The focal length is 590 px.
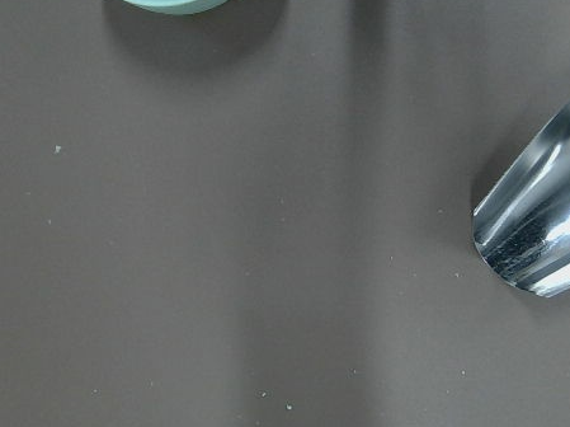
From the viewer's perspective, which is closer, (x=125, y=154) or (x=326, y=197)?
(x=326, y=197)

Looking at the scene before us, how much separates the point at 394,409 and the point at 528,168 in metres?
0.176

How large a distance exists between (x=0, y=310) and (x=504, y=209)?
0.361m

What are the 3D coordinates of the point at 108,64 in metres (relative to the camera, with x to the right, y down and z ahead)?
(-0.125, -0.106, 0.434)

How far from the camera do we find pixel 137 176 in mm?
425

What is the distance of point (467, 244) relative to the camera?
373 mm

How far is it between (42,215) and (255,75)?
0.606 feet

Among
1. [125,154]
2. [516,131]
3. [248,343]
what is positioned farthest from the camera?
[125,154]

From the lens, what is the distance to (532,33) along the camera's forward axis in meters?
0.372

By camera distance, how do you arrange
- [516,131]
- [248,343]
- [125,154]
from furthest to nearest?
[125,154]
[248,343]
[516,131]

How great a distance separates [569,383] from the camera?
354mm

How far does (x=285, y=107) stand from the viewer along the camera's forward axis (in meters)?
0.404

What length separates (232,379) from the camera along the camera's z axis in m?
0.401

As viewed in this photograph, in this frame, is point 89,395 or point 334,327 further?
point 89,395

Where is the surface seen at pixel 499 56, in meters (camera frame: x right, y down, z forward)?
(0.138, -0.101, 0.376)

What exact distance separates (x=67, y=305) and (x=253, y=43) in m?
0.227

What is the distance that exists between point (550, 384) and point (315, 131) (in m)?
0.224

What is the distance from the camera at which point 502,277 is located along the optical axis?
0.363 meters

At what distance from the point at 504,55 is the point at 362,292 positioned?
17.9cm

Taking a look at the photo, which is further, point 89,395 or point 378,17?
point 89,395

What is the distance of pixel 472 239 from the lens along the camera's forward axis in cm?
37.2

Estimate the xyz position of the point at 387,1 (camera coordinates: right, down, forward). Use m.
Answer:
(0.068, -0.140, 0.394)

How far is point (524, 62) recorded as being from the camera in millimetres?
372
